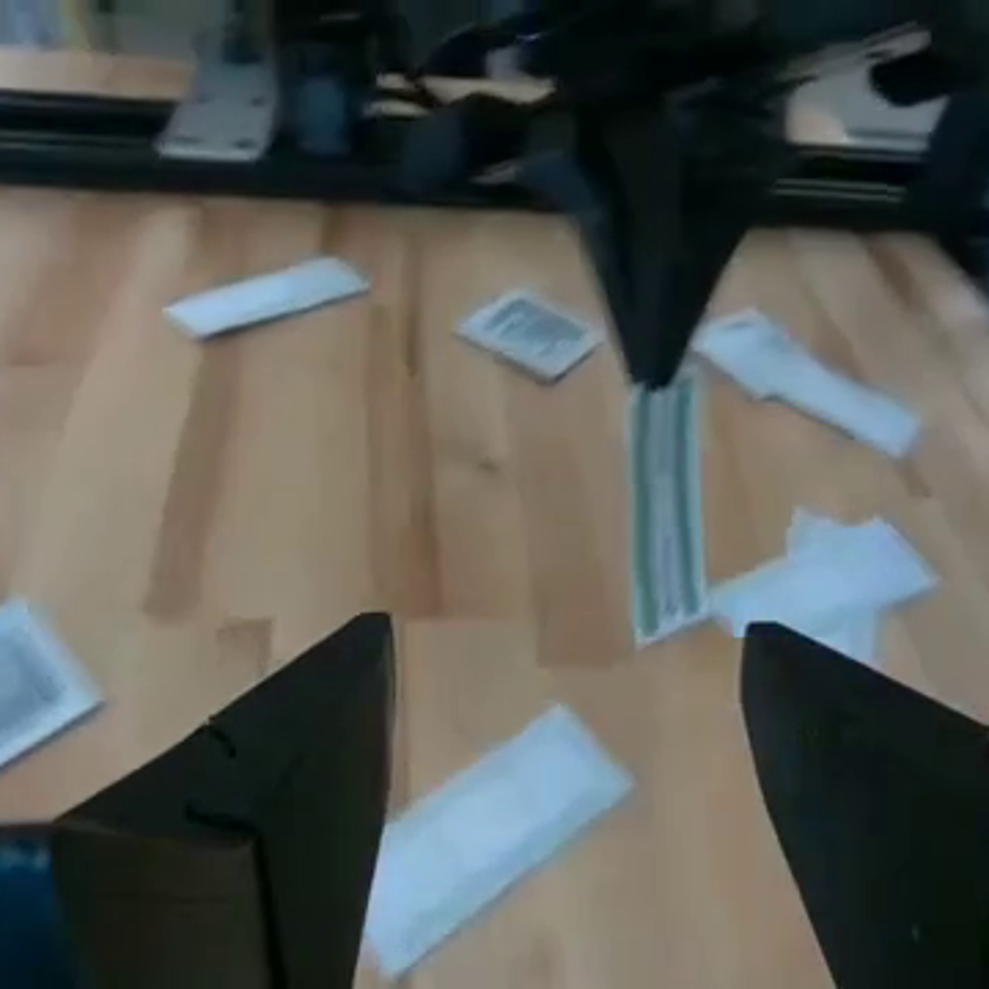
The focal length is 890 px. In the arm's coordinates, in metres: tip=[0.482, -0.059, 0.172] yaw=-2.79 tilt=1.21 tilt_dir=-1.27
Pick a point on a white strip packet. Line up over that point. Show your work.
White strip packet: pixel (493, 809)
Spot straight below the gripper: below the picture
Error right in the picture ≈ 0.004 m
Error up in the picture ≈ 0.067 m
Picture right, in the arm's axes = (cos(yaw), sin(yaw)) = (cos(-2.79), sin(-2.79)) = (-0.939, -0.344)
Picture up, in the arm's axes = (-sin(yaw), cos(yaw)) = (0.344, -0.939)
Move = error right * picture right + error up * picture up = 0.004 * (-0.939, -0.344) + 0.067 * (0.344, -0.939) = (0.019, -0.064) m
Target = tip + move = (0.482, -0.059) + (0.019, -0.064) = (0.501, -0.123) m
Length of the move = sqrt(0.019^2 + (-0.064)^2) = 0.067 m
Lined up already (within 0.02 m)? 0.067 >= 0.02, so no
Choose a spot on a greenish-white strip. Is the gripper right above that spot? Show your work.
Greenish-white strip: pixel (663, 509)
Spot straight below the gripper: below the picture
Error right in the picture ≈ 0.055 m
Error up in the picture ≈ 0.146 m
Picture right, in the arm's axes = (cos(yaw), sin(yaw)) = (cos(-2.79), sin(-2.79)) = (-0.939, -0.344)
Picture up, in the arm's axes = (-sin(yaw), cos(yaw)) = (0.344, -0.939)
Move = error right * picture right + error up * picture up = 0.055 * (-0.939, -0.344) + 0.146 * (0.344, -0.939) = (-0.001, -0.156) m
Target = tip + move = (0.482, -0.059) + (-0.001, -0.156) = (0.481, -0.215) m
Length of the move = sqrt((-0.001)^2 + (-0.156)^2) = 0.156 m
Lined up (within 0.02 m)? 0.156 >= 0.02, so no
